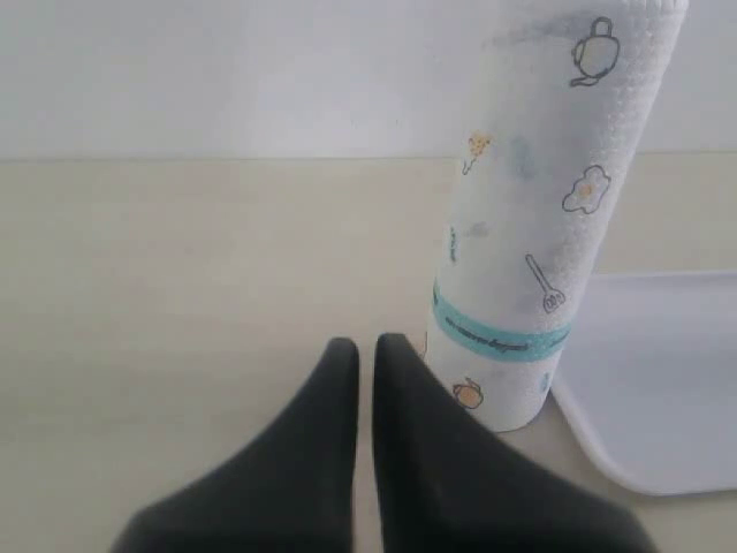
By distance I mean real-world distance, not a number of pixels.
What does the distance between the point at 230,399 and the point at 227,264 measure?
15.5 cm

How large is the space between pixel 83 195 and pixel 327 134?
0.269 m

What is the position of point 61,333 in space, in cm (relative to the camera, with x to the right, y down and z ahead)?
(-21.6, 5.9, 40.6)

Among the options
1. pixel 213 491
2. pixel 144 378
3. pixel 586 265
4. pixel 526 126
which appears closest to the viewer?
pixel 213 491

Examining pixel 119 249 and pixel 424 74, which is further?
pixel 424 74

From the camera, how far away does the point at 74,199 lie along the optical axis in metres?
0.576

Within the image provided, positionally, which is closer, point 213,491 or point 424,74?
point 213,491

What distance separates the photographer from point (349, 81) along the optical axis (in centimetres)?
63.3

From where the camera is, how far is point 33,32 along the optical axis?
1.873 feet

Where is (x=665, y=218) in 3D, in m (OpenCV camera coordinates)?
(0.305, -0.033, 0.584)

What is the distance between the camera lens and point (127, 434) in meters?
0.334

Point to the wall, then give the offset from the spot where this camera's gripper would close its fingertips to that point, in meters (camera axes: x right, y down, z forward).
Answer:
[230,69], offset (-0.147, -0.226, 0.492)

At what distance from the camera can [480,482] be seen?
0.209 feet

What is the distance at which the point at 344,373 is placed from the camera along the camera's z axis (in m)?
0.097

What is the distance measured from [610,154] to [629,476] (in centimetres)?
18.9

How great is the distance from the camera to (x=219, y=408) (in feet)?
1.158

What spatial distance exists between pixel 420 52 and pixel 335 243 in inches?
9.80

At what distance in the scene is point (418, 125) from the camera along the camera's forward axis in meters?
0.672
